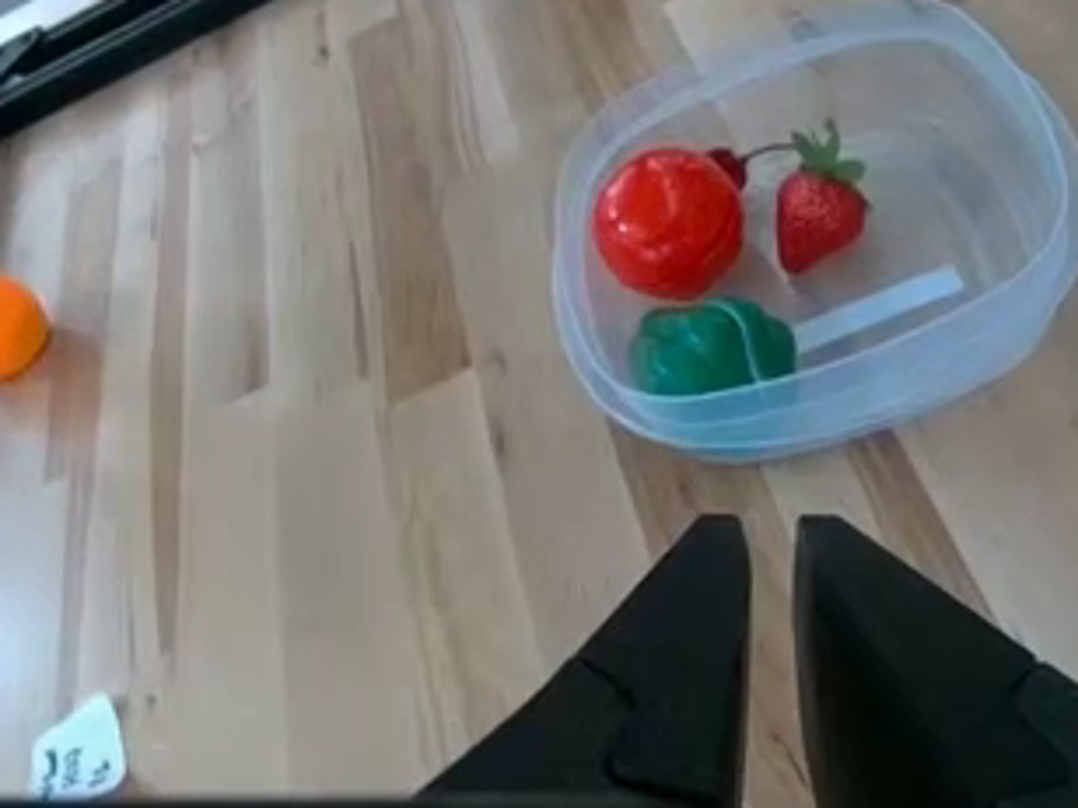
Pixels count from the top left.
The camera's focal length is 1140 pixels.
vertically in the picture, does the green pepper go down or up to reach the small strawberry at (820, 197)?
up
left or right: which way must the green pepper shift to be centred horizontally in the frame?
left
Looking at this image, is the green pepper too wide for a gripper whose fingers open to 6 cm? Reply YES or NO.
NO
